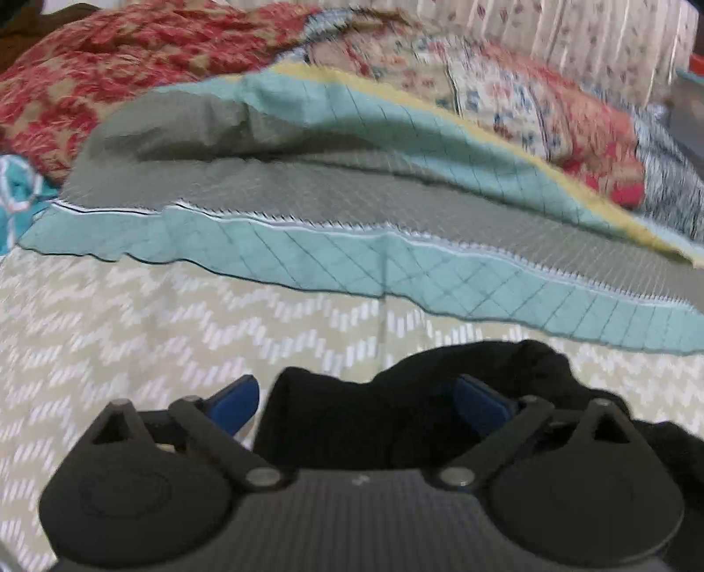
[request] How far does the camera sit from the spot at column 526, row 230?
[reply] Somewhere near 31.5cm.
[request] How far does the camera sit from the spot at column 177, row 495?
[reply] Somewhere near 4.8cm.
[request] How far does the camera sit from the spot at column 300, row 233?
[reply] Somewhere near 27.0cm.
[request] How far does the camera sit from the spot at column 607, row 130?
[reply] Somewhere near 34.5cm.
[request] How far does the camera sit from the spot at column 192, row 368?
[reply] Somewhere near 16.7cm.
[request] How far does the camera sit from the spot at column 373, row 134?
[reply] Somewhere near 32.4cm.
